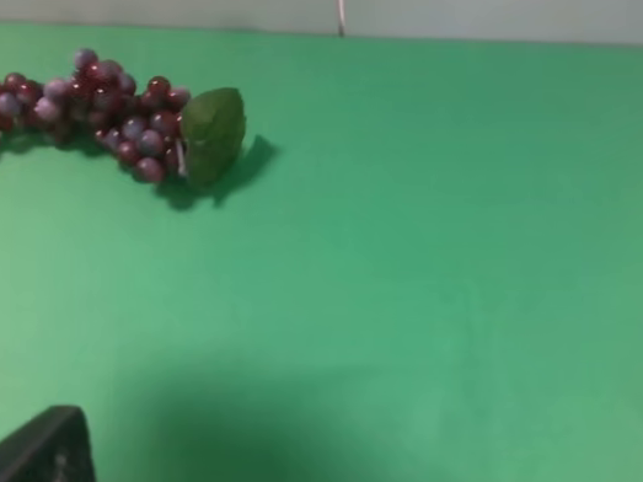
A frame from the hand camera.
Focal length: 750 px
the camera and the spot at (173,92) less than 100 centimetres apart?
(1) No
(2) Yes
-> 2
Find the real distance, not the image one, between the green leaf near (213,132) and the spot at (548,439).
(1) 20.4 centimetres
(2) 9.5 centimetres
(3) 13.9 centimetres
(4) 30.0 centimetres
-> 4
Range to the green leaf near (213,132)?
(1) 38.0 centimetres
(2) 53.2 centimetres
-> 2
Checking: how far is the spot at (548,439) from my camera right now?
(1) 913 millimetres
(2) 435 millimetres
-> 2
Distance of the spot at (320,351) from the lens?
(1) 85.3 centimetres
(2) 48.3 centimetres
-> 2
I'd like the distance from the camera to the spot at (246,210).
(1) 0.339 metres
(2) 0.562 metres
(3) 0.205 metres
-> 2
